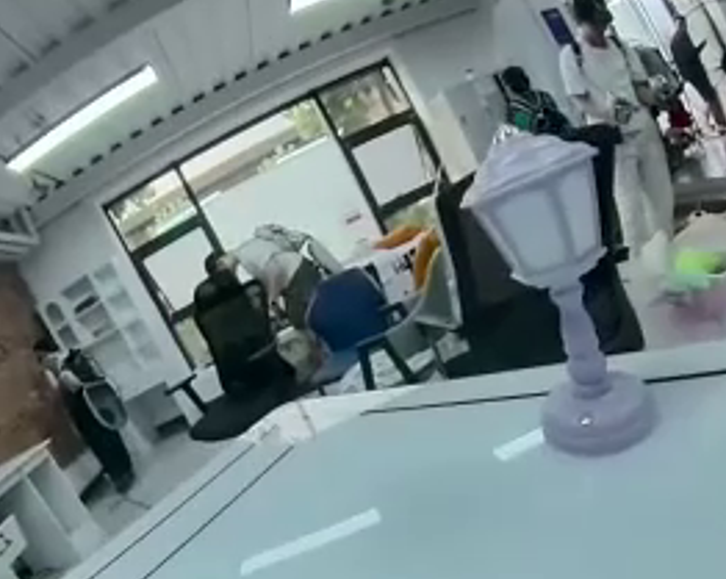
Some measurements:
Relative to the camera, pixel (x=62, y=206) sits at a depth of 141.5 in.
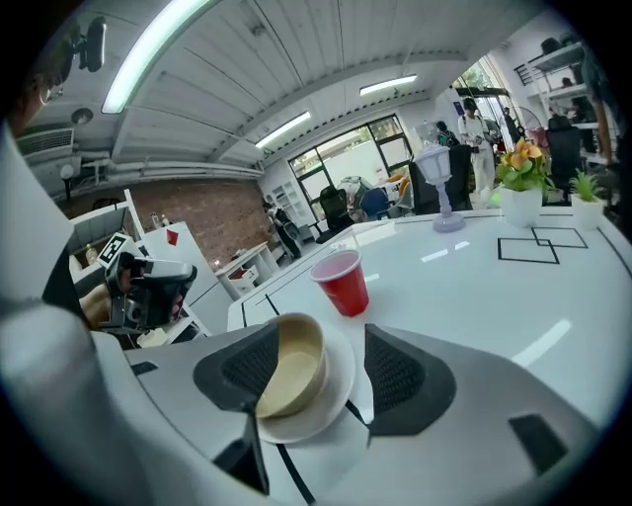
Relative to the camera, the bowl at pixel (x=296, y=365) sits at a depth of 5.9 in.
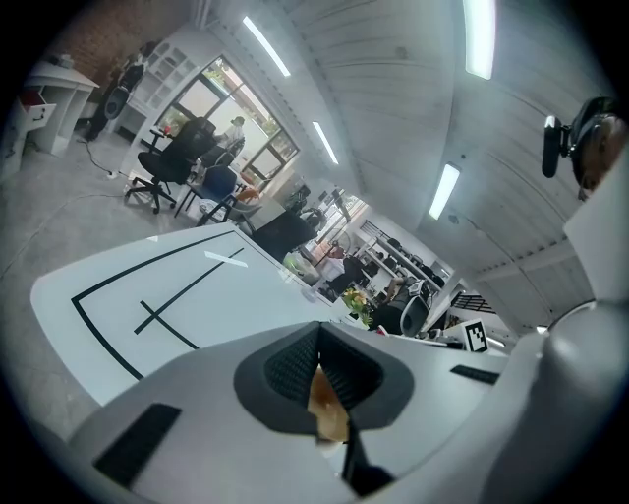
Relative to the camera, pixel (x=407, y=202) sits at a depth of 117.7 in.
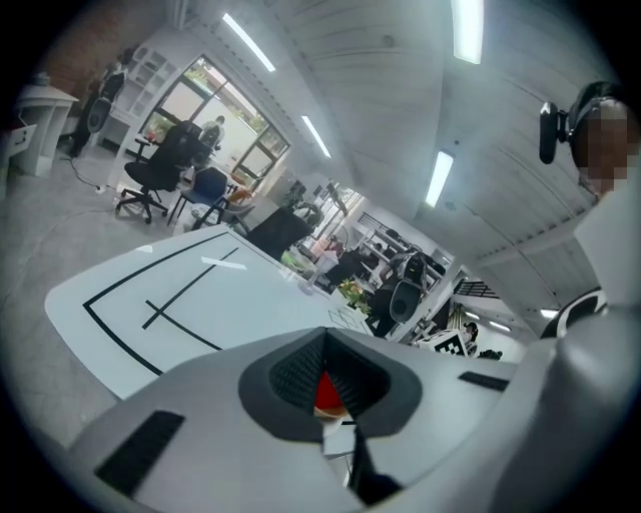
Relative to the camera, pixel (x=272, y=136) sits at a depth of 141.1 in.
